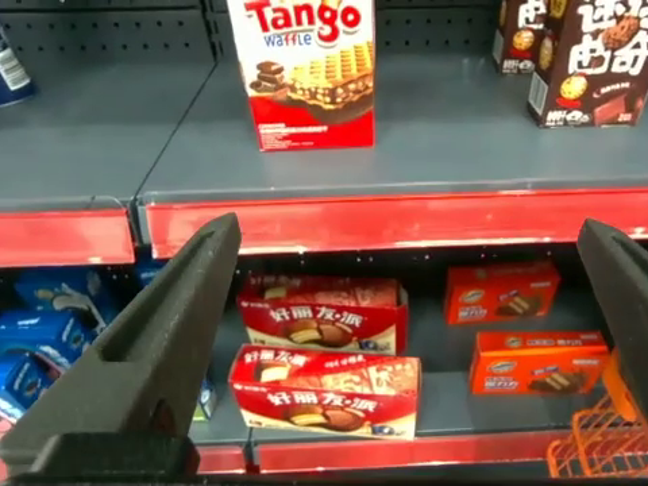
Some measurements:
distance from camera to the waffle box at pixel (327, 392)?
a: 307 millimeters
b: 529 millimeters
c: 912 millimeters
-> b
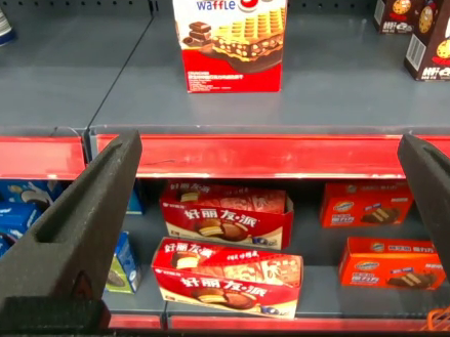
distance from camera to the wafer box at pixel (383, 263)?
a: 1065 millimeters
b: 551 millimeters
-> b
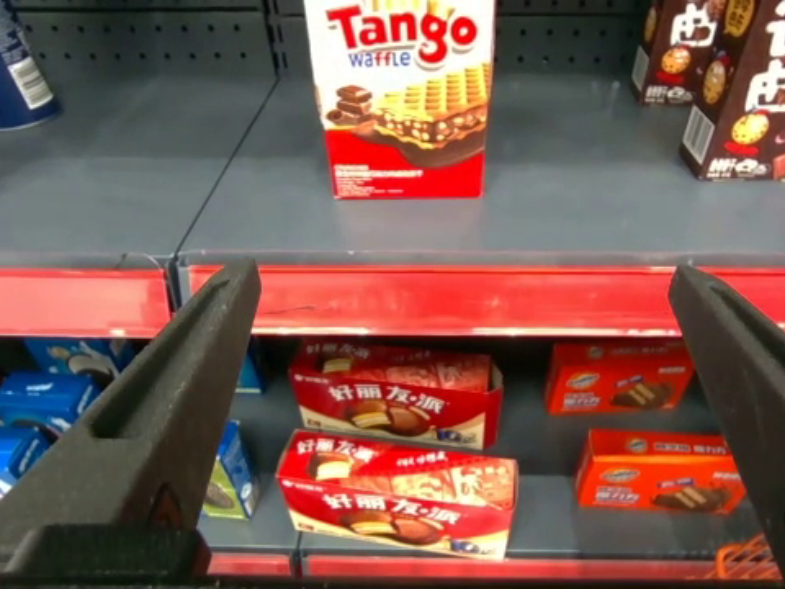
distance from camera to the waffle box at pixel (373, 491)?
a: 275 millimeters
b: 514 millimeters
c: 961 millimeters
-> b
